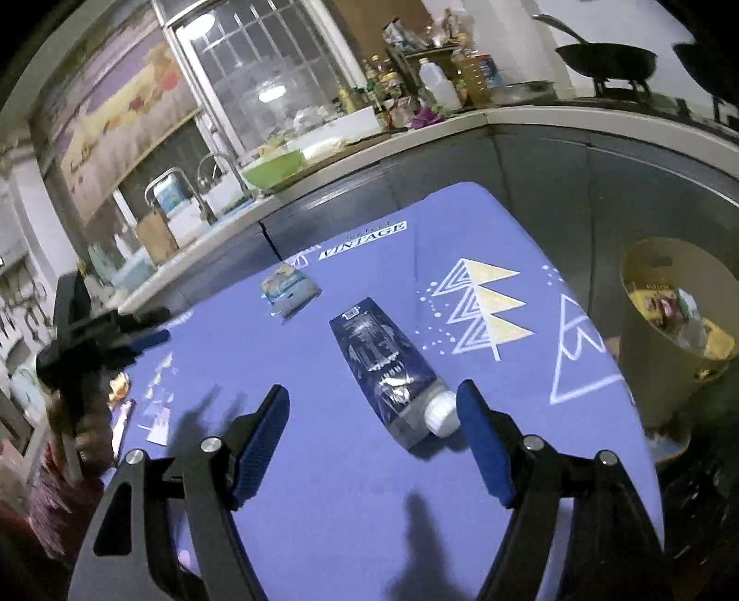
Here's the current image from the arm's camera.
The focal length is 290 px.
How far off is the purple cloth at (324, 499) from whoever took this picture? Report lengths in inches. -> It's 7.0 in away.
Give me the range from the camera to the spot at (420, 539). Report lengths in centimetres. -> 13.2 cm from the camera.
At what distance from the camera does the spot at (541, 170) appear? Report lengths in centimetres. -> It's about 57.7 cm away.
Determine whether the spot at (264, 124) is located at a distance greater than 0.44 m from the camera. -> yes
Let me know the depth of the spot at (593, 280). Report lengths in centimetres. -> I'd say 57.1 cm.
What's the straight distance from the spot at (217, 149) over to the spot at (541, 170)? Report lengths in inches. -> It's about 51.4 in.
